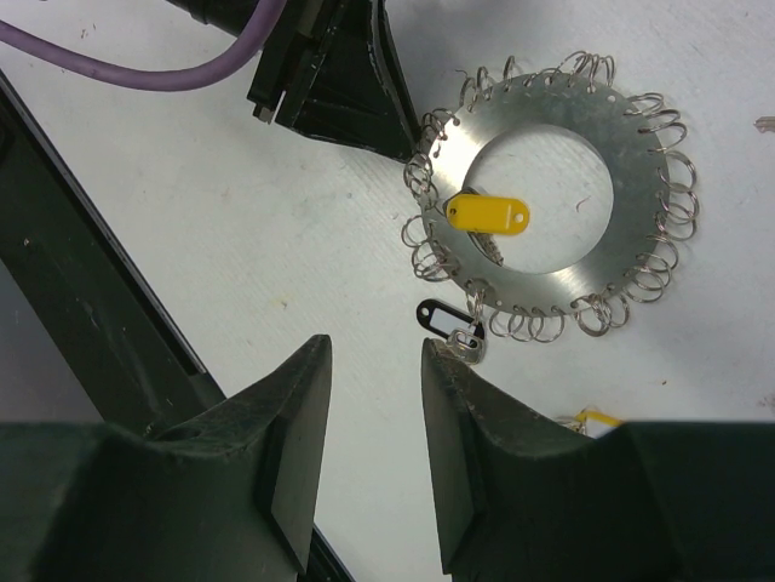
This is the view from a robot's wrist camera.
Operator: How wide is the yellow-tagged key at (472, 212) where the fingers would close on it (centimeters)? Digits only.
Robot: 2.2
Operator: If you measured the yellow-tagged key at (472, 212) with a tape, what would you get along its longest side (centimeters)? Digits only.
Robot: 5.0
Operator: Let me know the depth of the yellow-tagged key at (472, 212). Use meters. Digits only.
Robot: 0.291
